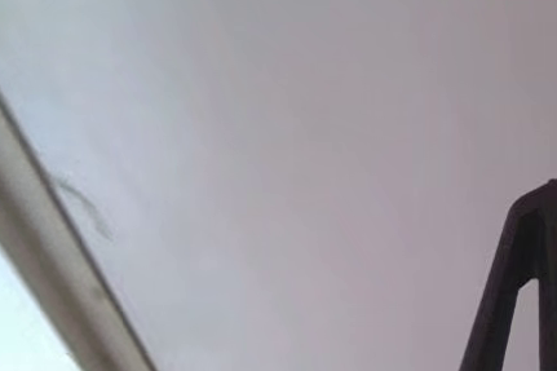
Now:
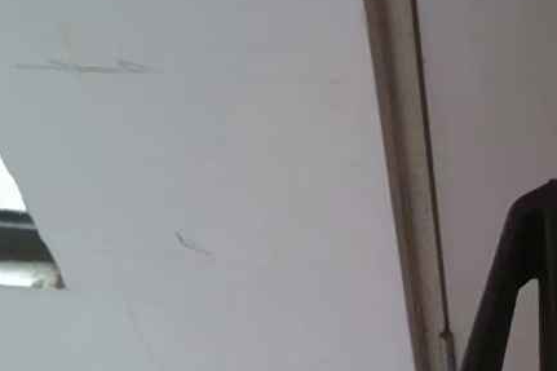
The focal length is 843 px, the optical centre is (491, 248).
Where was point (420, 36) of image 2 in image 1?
[151, 363]
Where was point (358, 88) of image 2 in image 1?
out of view
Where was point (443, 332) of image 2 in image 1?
out of view
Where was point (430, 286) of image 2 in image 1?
out of view
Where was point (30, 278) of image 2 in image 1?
out of view
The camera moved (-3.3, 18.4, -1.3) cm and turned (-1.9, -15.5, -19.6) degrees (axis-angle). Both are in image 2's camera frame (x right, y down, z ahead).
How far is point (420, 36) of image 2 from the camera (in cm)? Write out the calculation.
Same point in image 1: (151, 363)
Lens distortion: small
Without the rotation = (151, 363) rotated by (1.9, 15.5, 19.6) degrees = (379, 253)
Shift in y = 253 - 36 = 217 px
Pixels from centre = 253 - 248 = 5 px
Depth = (focal length · move down - pixels from centre · move ahead) / shift = (843 · 18.4 - 5 · (-1.3)) / 217 = (15511.2 - (-6.5)) / 217 = 15517.7 / 217 = 71.5 cm
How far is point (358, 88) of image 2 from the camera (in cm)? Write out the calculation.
Same point in image 1: out of view, so can't triangulate
Depth by eye ≈ 71.7 cm
